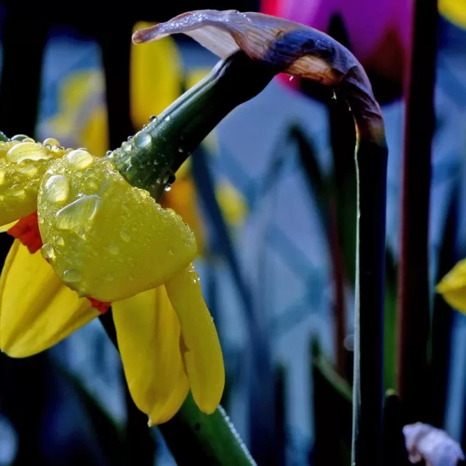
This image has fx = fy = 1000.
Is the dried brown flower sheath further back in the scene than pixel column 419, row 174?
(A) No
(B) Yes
(A)
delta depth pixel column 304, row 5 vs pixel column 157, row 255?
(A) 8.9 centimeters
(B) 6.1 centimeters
(A)
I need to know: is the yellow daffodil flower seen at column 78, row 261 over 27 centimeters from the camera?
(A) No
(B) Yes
(A)
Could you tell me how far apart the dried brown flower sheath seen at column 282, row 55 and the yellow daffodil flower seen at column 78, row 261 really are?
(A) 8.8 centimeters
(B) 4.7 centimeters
(B)
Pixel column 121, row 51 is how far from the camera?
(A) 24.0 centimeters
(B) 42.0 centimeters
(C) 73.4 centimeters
(A)
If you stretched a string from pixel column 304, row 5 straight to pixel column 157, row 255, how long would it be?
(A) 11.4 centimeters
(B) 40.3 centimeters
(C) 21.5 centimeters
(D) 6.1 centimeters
(A)
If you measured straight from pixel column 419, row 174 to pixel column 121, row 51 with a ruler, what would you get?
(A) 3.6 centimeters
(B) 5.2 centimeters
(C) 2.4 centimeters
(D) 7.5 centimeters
(D)
